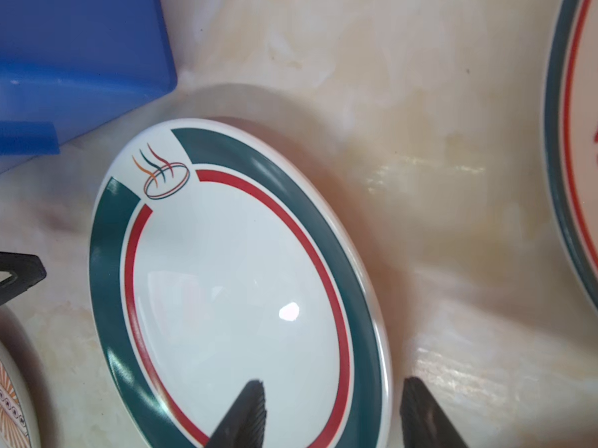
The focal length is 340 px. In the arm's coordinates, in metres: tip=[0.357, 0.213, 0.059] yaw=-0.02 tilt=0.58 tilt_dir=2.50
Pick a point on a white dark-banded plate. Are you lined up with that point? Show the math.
White dark-banded plate: at (231, 293)
Where the gripper would land: (367, 346)
Gap right in the picture ≈ -0.079 m
Gap up in the picture ≈ -0.002 m
Picture right, in the arm's axes = (cos(yaw), sin(yaw)) = (cos(-0.02), sin(-0.02)) = (1.000, -0.020)
Picture up, in the arm's axes = (-sin(yaw), cos(yaw)) = (0.020, 1.000)
Move = gap right × picture right + gap up × picture up = -0.079 × (1.000, -0.020) + (-0.002) × (0.020, 1.000) = (-0.079, 0.000) m
Goal = tip + move = (0.357, 0.213) + (-0.079, 0.000) = (0.278, 0.213) m
Distance to move = √((-0.079)² + 0.000²) = 0.079 m
Lined up (within 0.02 m)? 0.079 ≥ 0.02, so no
